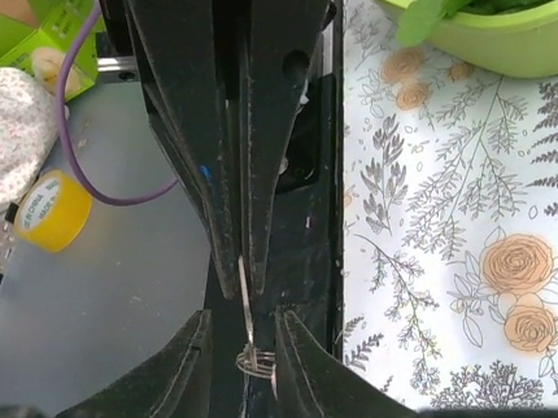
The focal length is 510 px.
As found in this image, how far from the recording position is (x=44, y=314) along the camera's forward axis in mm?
570

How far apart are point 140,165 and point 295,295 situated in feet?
1.028

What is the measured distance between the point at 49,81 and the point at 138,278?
0.448 m

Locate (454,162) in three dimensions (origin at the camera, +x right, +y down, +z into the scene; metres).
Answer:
(0.124, -0.032, 0.373)

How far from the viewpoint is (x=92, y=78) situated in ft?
2.662

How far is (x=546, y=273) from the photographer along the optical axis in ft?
0.981

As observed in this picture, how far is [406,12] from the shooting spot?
33.9cm

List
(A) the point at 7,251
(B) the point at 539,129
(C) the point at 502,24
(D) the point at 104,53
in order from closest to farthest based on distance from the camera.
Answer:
1. (D) the point at 104,53
2. (C) the point at 502,24
3. (B) the point at 539,129
4. (A) the point at 7,251

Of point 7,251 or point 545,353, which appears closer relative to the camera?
point 545,353

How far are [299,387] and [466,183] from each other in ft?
0.995

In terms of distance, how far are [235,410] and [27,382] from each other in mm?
291

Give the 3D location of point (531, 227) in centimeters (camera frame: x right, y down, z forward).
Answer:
(15.3, 1.2, 31.9)

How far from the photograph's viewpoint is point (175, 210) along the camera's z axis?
53.0 cm

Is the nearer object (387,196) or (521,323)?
(521,323)

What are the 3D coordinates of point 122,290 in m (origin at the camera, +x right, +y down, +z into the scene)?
(-0.161, 0.083, 0.510)

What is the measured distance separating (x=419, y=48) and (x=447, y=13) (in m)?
0.134

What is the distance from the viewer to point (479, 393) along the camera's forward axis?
28.2 cm

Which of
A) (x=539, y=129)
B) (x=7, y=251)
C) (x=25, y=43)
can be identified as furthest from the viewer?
(x=25, y=43)

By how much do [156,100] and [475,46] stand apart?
10.11 inches

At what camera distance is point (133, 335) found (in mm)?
466

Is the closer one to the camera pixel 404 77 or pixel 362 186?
pixel 362 186

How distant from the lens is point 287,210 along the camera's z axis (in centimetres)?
44.3

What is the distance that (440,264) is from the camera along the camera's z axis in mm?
338
